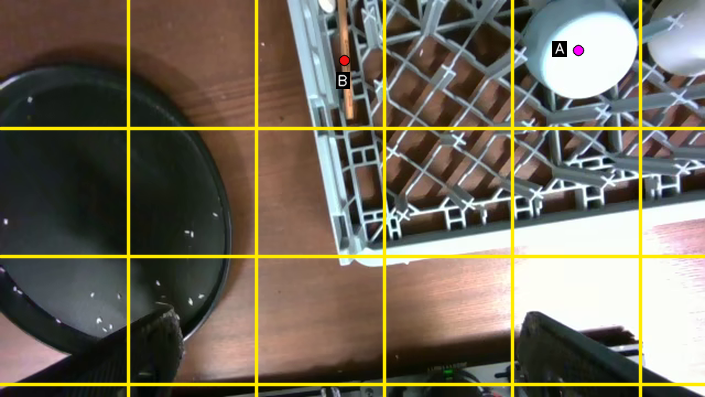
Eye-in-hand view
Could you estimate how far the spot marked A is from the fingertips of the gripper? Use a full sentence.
From the end effector fingertips to the spot marked A it is 260 millimetres.

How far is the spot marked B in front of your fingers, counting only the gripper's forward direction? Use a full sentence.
The remaining forward travel before the fingers are even with the spot marked B is 293 millimetres.

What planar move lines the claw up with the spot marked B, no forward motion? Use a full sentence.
The end effector points straight at the spot marked B after shifting 7 millimetres to the left and 49 millimetres up.

